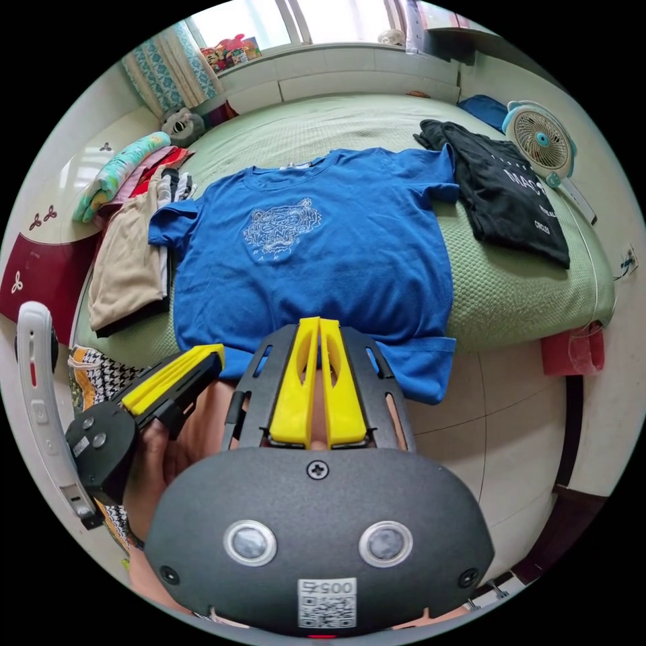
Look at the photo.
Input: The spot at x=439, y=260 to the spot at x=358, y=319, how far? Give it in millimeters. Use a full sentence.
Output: A straight line from the spot at x=439, y=260 to the spot at x=358, y=319 would be 121mm long.
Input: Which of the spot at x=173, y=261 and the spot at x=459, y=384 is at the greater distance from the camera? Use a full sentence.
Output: Looking at the spot at x=173, y=261 and the spot at x=459, y=384, the one further back is the spot at x=459, y=384.
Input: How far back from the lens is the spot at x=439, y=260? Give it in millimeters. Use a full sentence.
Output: Along the camera's viewing axis, the spot at x=439, y=260 is 189mm out.
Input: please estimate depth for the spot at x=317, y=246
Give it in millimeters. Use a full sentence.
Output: In camera coordinates, the spot at x=317, y=246 has a depth of 223mm.
